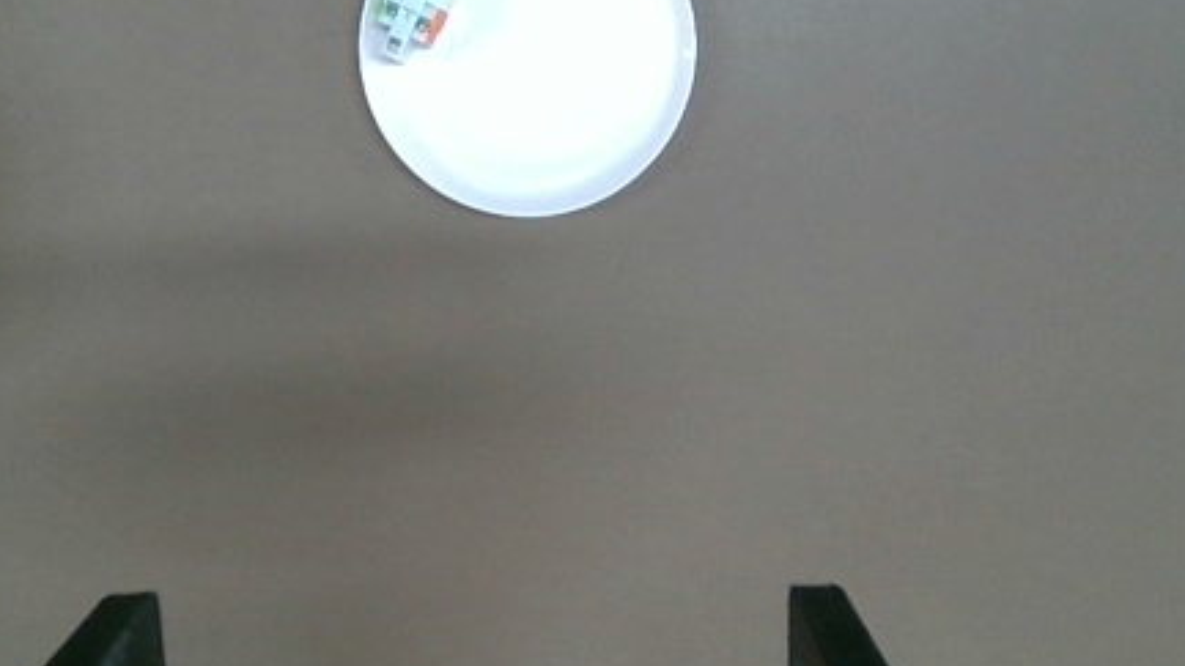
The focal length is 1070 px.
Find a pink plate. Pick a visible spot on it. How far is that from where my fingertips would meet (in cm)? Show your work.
Where the fingertips would meet: pixel (476, 609), depth ≈ 16.4 cm
Pink plate: pixel (569, 100), depth ≈ 59.7 cm
Ahead = object depth − fingertip depth = 59.7 − 16.4 = 43.3 cm
Right of the fingertips ≈ 2.3 cm
Down from the fingertips ≈ -12.9 cm
Total distance = √(ahead² + right² + down²) = √(43.3² + 2.3² + (-12.9)²) = 45.2 cm
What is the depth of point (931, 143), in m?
0.601
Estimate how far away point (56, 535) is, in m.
0.637
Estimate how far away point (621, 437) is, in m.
0.626
